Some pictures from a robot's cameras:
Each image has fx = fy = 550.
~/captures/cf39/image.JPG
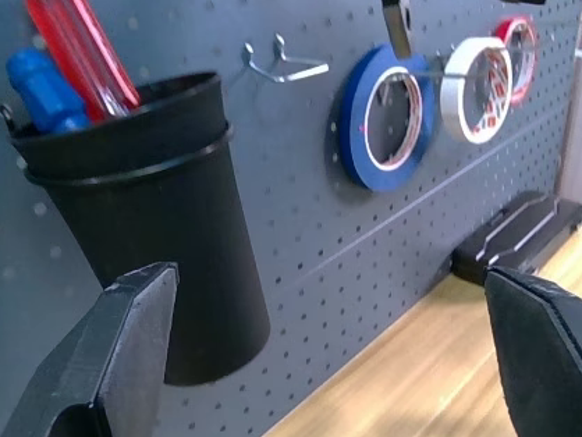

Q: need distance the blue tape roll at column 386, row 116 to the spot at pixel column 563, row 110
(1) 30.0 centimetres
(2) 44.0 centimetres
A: 2
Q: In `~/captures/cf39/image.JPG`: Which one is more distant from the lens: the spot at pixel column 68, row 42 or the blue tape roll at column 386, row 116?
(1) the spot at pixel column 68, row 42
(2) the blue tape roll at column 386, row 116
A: 2
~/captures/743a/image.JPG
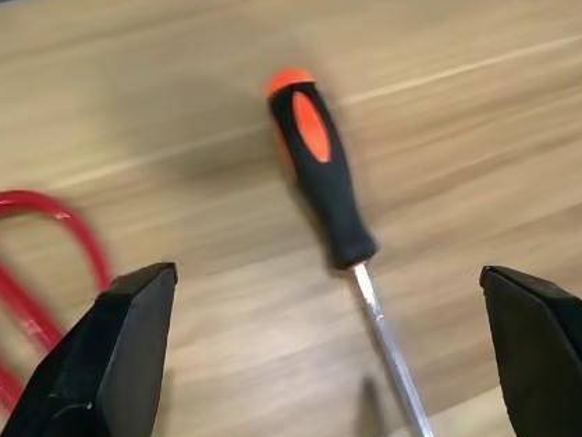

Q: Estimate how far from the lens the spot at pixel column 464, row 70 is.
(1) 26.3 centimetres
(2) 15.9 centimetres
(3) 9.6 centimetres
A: 1
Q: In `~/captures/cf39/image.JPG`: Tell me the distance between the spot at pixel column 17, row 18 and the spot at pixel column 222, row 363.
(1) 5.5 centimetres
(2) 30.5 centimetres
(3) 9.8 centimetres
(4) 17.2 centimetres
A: 4
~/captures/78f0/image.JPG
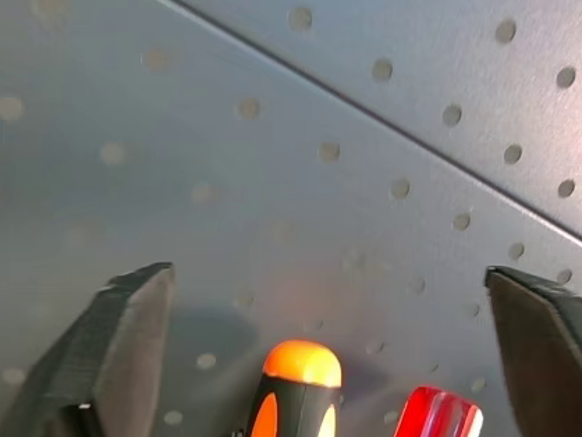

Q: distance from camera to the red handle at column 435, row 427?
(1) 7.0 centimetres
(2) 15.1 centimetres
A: 2
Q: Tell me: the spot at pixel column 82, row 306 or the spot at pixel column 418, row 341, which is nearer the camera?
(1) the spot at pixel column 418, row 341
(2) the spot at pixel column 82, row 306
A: 2
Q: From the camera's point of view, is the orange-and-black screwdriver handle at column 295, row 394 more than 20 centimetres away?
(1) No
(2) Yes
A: 1
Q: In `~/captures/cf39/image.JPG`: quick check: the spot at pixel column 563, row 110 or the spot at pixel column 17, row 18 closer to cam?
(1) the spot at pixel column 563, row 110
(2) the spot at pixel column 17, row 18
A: 2
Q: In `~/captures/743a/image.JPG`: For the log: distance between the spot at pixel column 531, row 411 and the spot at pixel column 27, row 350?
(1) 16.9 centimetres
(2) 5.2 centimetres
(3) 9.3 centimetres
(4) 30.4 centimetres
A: 1
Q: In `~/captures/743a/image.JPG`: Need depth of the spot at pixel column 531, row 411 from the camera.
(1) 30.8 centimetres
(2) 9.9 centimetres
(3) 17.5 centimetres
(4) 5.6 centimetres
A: 2
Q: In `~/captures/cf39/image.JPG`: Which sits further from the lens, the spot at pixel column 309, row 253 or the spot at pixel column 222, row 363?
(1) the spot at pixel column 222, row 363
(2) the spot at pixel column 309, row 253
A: 2
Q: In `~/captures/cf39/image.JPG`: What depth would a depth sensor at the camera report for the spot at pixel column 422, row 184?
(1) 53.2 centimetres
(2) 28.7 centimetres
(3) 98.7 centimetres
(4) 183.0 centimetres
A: 1
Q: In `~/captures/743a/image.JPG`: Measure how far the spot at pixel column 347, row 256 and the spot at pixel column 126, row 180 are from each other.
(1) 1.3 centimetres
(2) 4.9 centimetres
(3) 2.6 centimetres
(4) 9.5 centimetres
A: 4
